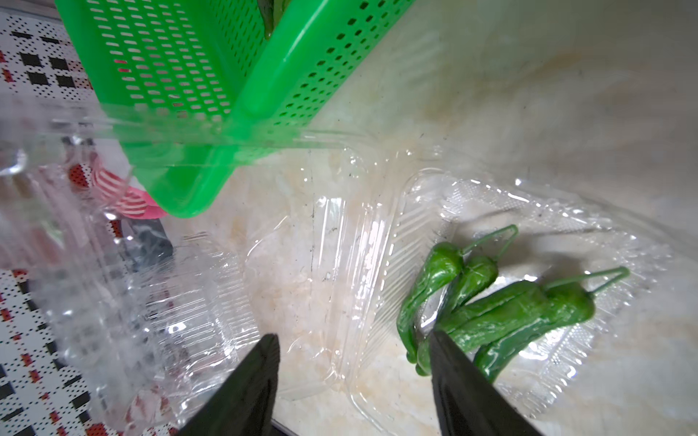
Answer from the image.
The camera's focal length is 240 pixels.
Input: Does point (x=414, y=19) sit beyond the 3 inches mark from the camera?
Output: Yes
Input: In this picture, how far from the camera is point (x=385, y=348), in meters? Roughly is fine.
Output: 0.22 meters
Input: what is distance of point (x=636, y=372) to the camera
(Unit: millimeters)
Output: 127 millimeters
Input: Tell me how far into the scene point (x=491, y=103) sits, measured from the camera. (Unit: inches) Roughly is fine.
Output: 5 inches
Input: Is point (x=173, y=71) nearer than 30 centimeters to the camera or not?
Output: Yes
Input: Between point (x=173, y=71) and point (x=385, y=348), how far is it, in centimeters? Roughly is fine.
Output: 30 centimeters
